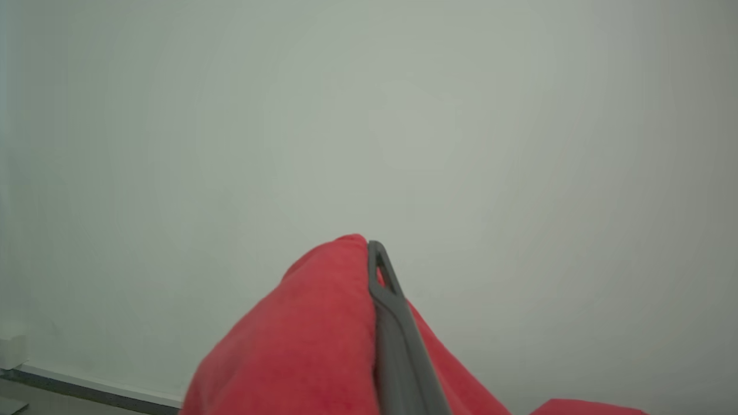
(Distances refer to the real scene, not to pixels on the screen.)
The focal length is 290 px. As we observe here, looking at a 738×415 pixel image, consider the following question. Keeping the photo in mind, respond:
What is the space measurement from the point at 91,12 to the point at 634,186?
3.963ft

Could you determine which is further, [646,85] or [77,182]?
[77,182]

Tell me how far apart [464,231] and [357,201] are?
9.32 inches

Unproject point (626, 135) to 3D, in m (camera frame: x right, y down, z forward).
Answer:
(0.510, -0.144, 0.559)

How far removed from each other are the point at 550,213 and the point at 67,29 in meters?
1.124

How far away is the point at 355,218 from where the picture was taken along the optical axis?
61.6cm

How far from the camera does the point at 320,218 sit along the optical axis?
62.1cm

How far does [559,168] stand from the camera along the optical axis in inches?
22.70

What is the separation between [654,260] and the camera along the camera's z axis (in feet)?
1.862

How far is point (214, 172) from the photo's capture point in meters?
0.627

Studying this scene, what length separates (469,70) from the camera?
577mm

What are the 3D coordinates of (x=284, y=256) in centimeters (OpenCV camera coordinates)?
(-19.1, 11.1, 63.2)

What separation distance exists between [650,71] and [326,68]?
2.096 ft

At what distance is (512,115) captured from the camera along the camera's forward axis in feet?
1.894

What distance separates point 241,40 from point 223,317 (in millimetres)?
611

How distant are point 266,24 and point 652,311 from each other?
3.324ft

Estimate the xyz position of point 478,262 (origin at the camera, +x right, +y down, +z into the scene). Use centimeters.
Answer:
(23.5, 11.9, 60.5)

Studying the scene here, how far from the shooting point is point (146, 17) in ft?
1.979

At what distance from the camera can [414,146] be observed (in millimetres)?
596
